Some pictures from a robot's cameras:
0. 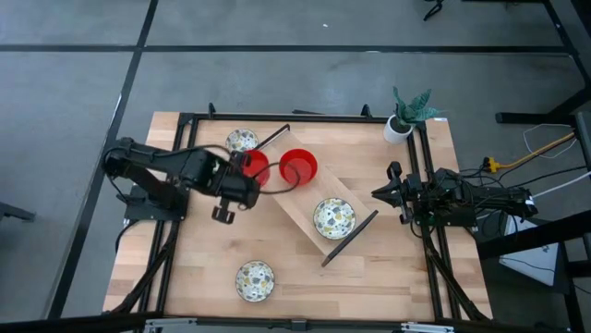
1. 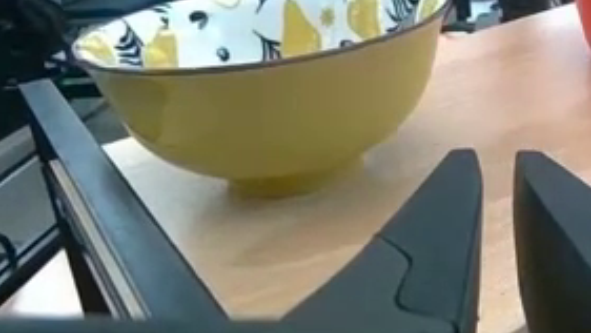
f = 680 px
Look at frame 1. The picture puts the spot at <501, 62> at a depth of 31.8 centimetres.
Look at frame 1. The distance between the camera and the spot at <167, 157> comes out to 21.2 centimetres.
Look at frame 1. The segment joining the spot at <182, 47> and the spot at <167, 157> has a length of 6.3 centimetres.
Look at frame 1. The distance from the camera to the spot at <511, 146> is 23.1 centimetres.
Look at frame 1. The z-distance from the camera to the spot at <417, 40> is 18.7 centimetres.
